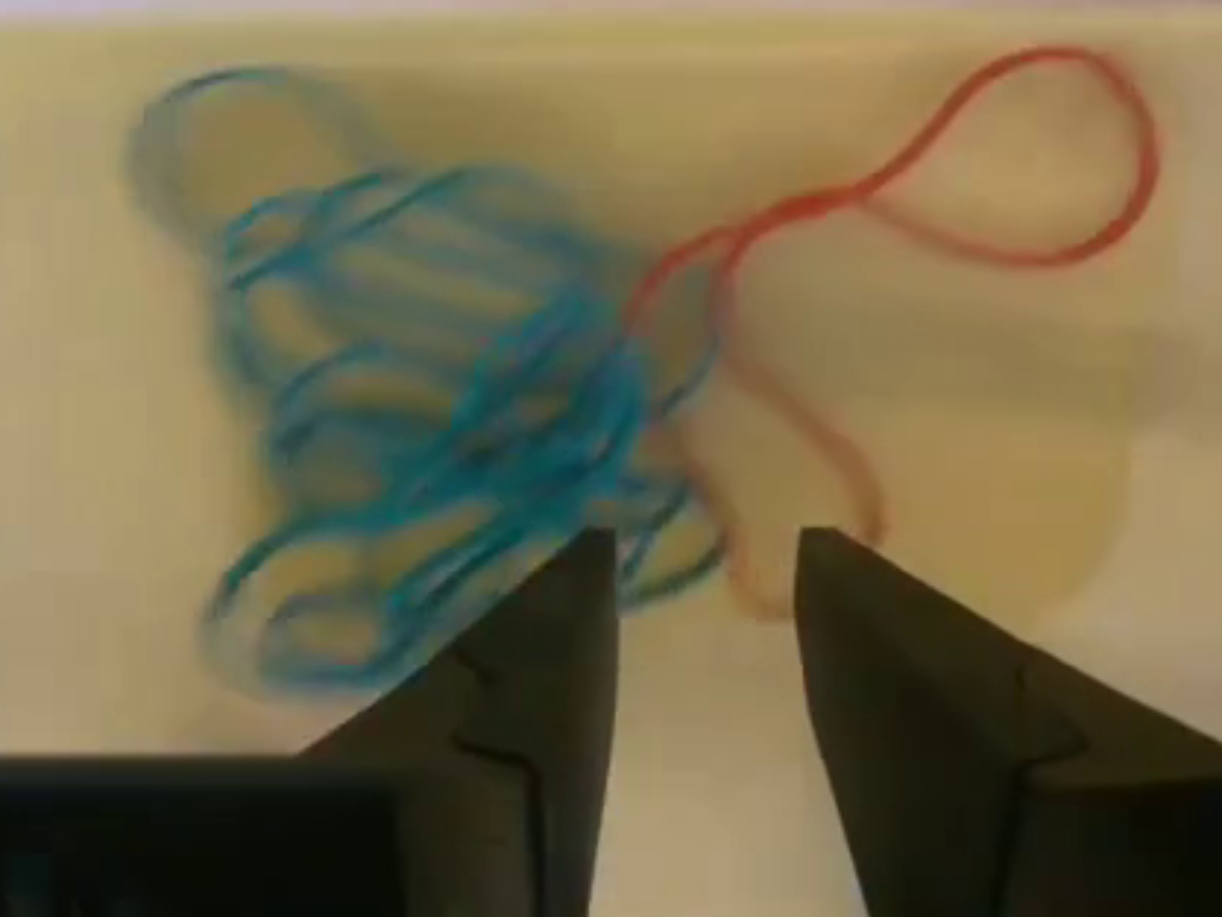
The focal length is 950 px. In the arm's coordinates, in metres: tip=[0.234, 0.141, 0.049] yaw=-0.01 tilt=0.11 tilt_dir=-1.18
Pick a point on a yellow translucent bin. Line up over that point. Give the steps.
Yellow translucent bin: at (1205, 435)
Where the gripper would land: (664, 351)
Error right in the image ~ 0.103 m
Error up in the image ~ -0.019 m
Image right, in the arm's axes = (cos(yaw), sin(yaw)) = (cos(-0.01), sin(-0.01)) = (1.000, -0.010)
Image up, in the arm's axes = (-sin(yaw), cos(yaw)) = (0.010, 1.000)
Move = error right * image right + error up * image up = 0.103 * (1.000, -0.010) + (-0.019) * (0.010, 1.000) = (0.103, -0.020) m
Target = tip + move = (0.234, 0.141) + (0.103, -0.020) = (0.337, 0.121) m
Distance to move = sqrt(0.103**2 + (-0.020)**2) = 0.105 m
Lined up already (within 0.02 m)? 0.105 >= 0.02, so no
